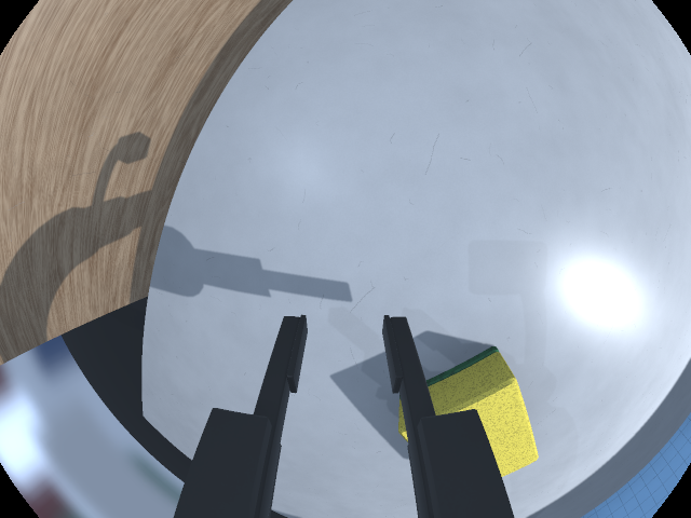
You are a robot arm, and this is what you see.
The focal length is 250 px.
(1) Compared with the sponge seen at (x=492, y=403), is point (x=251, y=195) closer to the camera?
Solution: nope
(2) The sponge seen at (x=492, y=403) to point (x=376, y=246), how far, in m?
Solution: approximately 0.107m
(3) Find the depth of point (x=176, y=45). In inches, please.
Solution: approximately 7.9in
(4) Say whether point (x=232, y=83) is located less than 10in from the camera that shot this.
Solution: yep
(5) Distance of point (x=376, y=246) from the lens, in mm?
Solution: approximately 132mm
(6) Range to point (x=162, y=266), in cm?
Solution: approximately 16.8cm
